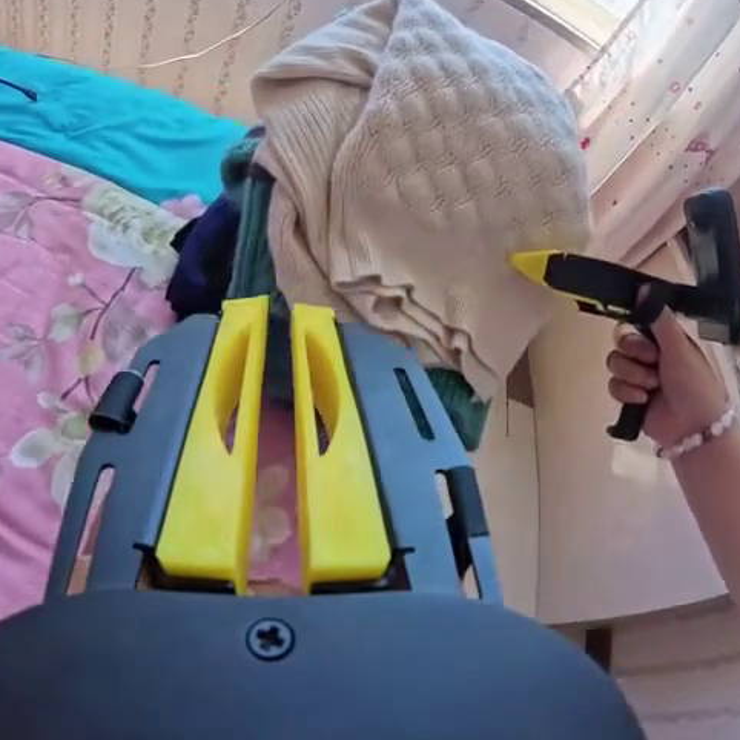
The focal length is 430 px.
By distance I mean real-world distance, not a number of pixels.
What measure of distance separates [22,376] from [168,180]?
33.3cm

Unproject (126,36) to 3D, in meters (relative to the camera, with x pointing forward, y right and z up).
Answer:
(0.911, -0.712, 1.009)

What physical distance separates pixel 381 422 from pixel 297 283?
8.85 inches

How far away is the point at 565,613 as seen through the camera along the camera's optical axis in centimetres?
114.6

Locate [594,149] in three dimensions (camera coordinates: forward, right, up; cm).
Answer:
(102.5, 64.8, 57.0)

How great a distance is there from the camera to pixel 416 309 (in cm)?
31.7

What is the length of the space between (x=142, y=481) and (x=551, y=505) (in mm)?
1494

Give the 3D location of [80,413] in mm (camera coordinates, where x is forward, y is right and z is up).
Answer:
(340, -262, -49)

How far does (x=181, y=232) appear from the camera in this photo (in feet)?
1.390

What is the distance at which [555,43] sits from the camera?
2.900 ft

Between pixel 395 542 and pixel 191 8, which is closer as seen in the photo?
pixel 395 542

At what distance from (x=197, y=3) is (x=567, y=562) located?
1.948m

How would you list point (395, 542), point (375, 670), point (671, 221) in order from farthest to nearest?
point (671, 221) > point (395, 542) > point (375, 670)

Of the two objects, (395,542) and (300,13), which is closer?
(395,542)

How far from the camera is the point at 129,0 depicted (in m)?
0.816

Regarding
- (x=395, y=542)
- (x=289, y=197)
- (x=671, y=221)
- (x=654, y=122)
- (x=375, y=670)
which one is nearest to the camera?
(x=375, y=670)

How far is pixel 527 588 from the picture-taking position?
1.247 m

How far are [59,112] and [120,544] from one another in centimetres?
72.4

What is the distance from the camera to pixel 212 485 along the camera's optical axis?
2.84 inches

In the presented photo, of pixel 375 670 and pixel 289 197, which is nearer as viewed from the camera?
pixel 375 670

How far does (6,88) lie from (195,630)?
83.4cm

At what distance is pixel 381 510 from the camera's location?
7.6cm

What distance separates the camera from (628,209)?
1.067 metres
